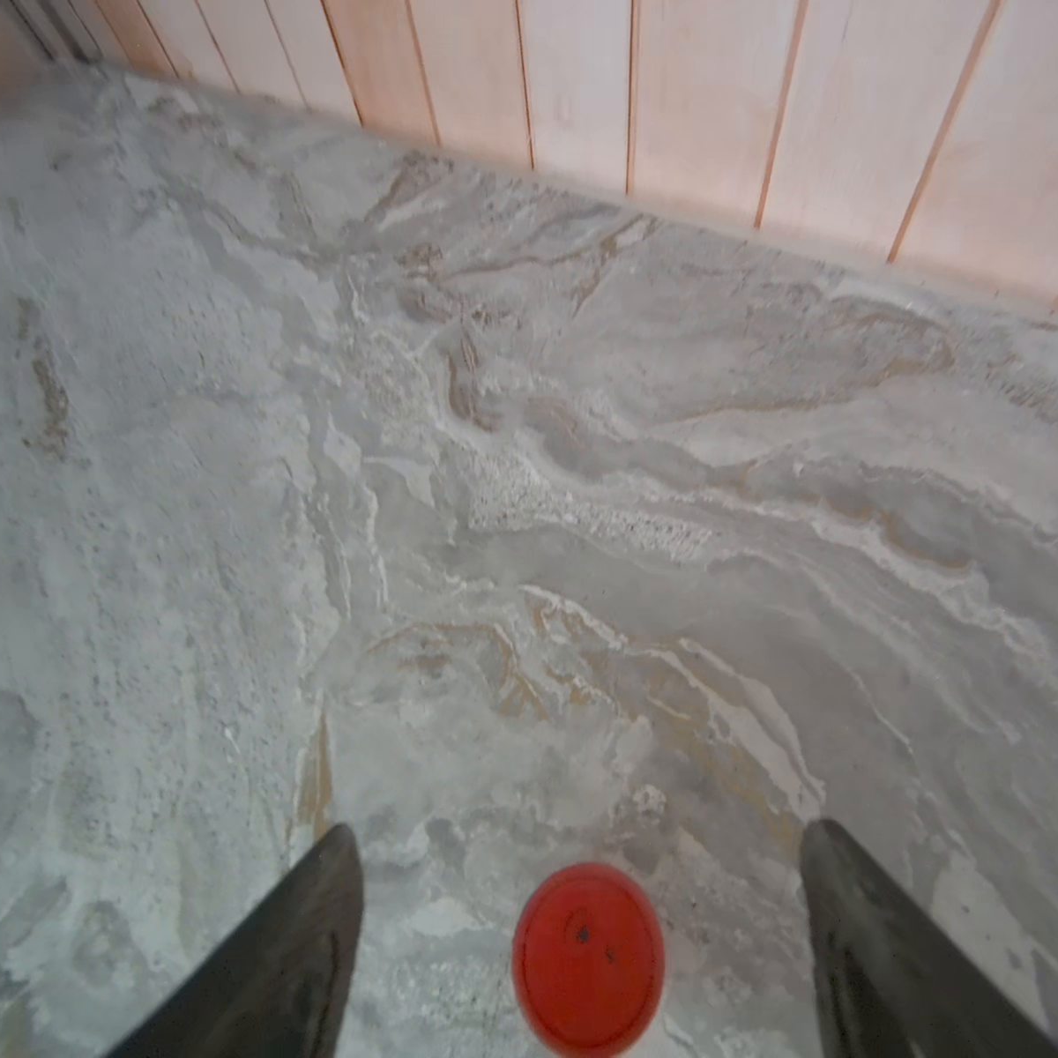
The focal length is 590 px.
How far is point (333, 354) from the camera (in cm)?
27.3
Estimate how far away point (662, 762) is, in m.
0.176
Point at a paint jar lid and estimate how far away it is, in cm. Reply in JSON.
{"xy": [590, 938], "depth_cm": 12.9}
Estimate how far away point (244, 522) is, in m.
0.232
